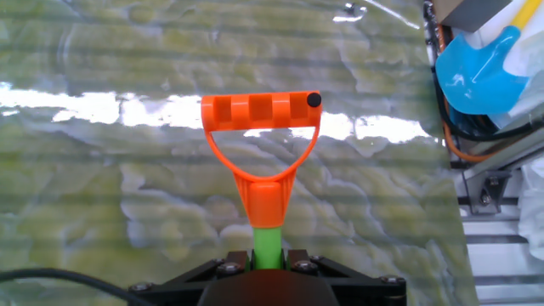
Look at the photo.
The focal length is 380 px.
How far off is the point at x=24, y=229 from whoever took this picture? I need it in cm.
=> approximately 33.4 centimetres
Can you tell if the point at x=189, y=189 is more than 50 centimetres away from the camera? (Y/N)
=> N
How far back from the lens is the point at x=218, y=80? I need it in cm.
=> approximately 41.5 centimetres
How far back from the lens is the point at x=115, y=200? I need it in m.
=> approximately 0.354 metres
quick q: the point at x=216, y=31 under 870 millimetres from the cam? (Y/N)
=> Y
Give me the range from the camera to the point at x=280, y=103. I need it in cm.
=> approximately 15.0 centimetres
